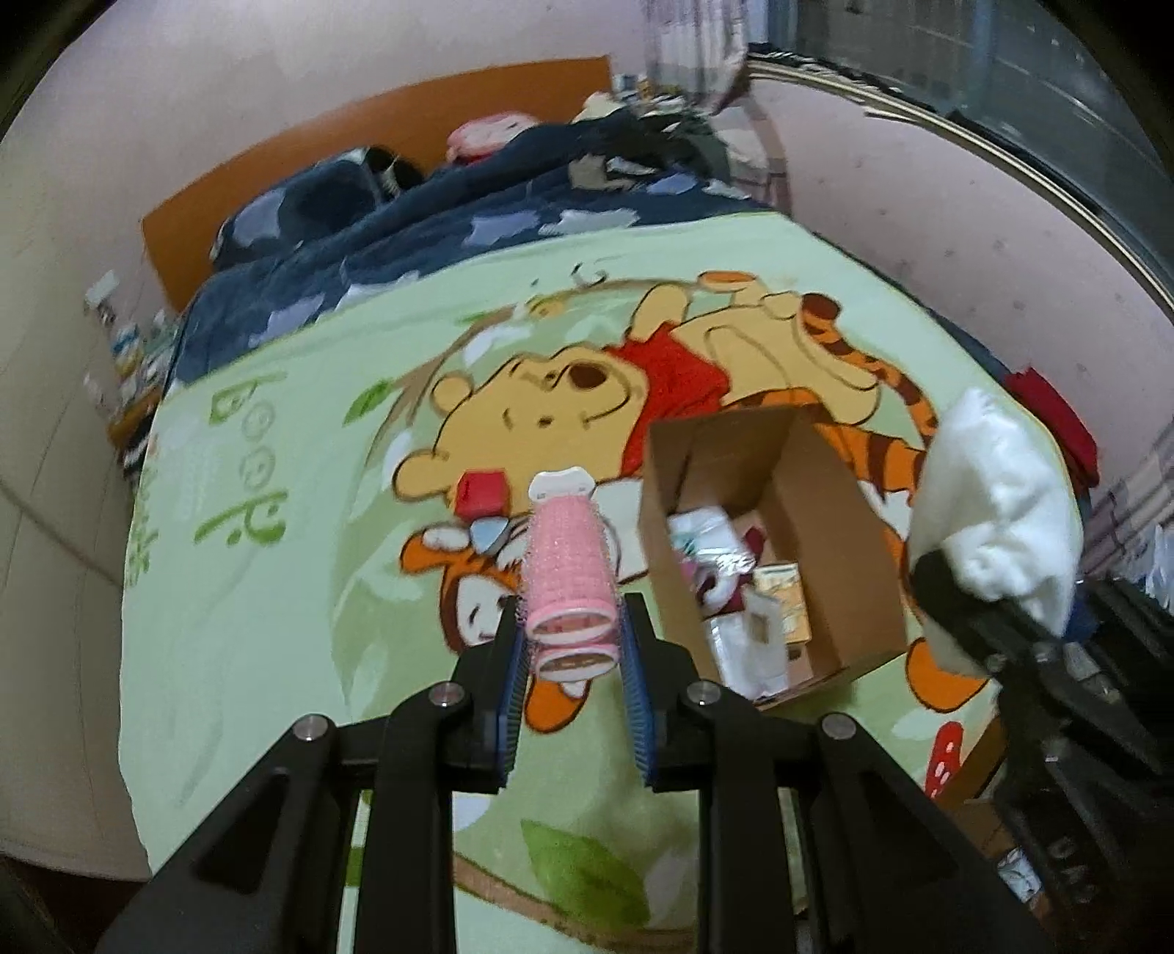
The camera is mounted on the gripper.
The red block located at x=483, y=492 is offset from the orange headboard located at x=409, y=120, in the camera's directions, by 47.9 centimeters right, 129.8 centimeters down and 61.8 centimeters back.
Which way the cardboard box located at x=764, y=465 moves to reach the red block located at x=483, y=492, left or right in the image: left.
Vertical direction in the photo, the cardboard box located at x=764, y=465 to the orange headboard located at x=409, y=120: up.
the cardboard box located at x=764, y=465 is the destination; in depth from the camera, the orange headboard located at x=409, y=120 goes closer
